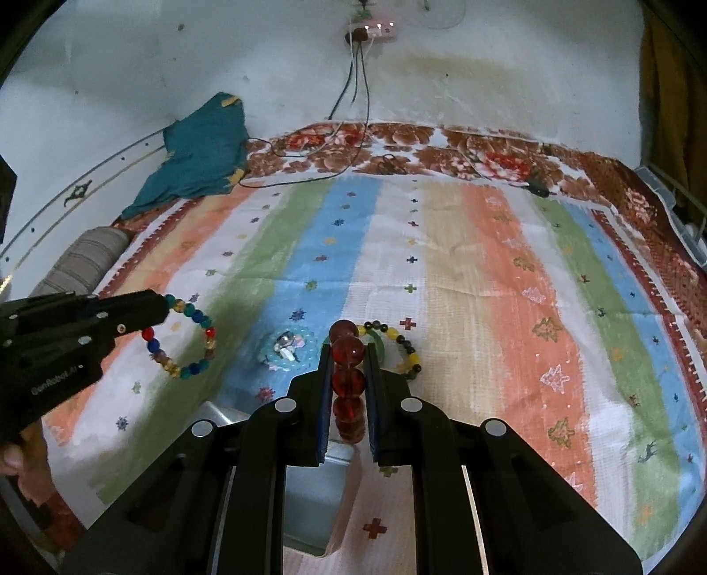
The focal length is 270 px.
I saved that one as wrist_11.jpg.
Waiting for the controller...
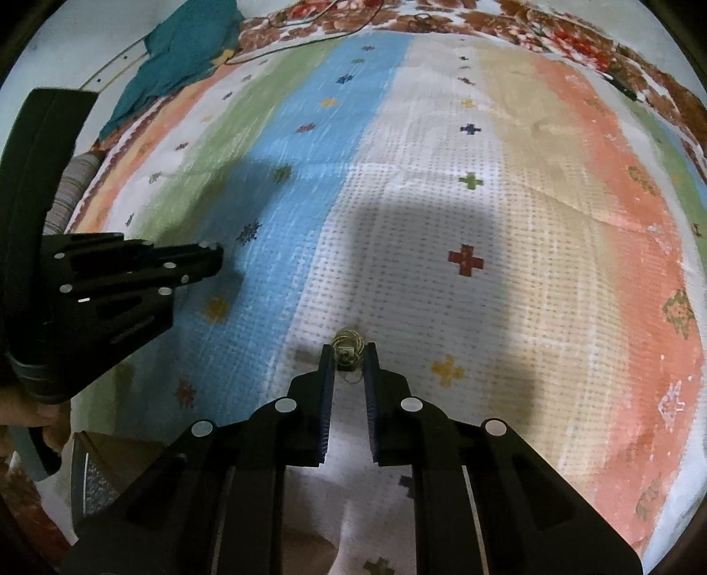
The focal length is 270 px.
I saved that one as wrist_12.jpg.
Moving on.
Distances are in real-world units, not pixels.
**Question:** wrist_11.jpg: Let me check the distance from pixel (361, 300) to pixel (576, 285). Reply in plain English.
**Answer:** That's roughly 36 cm.

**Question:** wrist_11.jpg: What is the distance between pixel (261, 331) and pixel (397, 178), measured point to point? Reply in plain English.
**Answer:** 51 cm or so.

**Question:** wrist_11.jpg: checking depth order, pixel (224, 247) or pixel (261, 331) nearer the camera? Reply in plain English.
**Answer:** Pixel (261, 331) is the nearer one.

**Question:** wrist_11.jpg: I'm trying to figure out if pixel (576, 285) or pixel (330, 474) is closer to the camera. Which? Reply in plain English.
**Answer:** Pixel (330, 474) is closest.

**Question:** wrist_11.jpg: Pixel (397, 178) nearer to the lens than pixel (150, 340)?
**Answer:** no

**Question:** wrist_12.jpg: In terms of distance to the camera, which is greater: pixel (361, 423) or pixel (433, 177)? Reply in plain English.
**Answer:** Probably pixel (433, 177).

